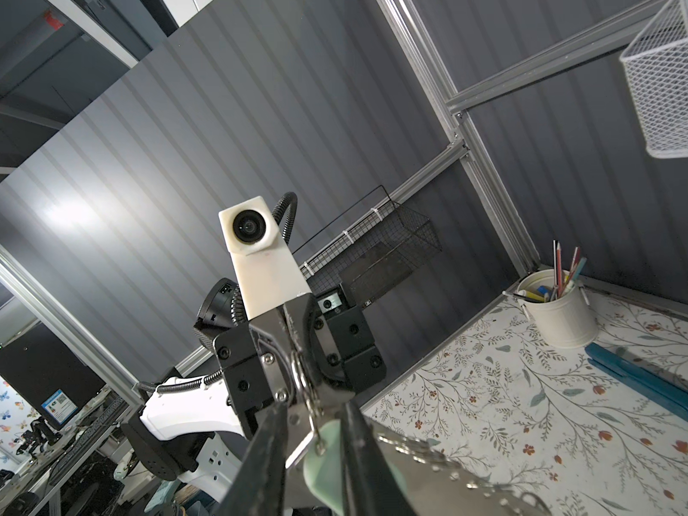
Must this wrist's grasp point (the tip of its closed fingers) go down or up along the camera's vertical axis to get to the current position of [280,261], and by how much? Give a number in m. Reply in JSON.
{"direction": "up", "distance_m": 0.046}

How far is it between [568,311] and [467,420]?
0.274m

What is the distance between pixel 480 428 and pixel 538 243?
485 mm

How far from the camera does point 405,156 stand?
737mm

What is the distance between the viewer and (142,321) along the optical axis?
0.665m

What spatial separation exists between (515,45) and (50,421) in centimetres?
125.5

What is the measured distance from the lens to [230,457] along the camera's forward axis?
1.498 ft

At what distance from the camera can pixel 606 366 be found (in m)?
0.536

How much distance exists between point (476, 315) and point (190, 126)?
34.40 inches

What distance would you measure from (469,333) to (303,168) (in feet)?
1.888

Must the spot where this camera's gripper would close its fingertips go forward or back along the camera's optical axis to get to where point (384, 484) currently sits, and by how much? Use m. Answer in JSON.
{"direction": "back", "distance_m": 0.030}

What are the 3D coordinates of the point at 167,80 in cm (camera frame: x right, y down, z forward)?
(-37.9, -35.6, 57.4)

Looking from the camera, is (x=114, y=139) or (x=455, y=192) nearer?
(x=114, y=139)

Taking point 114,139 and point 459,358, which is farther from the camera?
point 459,358

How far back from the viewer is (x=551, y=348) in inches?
25.11

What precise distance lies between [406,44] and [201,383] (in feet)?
2.497

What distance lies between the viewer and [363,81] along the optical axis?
67.6 cm

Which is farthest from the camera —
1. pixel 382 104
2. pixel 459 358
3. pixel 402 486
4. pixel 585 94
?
pixel 459 358

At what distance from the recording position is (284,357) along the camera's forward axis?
122 millimetres

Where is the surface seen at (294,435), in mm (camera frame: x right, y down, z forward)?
(-22, 72, 126)

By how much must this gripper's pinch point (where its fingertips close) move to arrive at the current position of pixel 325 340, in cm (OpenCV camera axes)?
(-0.2, 0.0, 8.9)

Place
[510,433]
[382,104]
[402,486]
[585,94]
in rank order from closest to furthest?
1. [402,486]
2. [585,94]
3. [510,433]
4. [382,104]

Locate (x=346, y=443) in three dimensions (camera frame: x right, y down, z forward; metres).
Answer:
(0.000, 0.047, 0.080)

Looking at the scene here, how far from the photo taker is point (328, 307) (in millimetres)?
214

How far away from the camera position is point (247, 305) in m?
0.201

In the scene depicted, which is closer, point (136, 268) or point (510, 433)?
point (510, 433)

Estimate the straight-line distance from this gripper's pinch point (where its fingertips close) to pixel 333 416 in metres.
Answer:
0.008
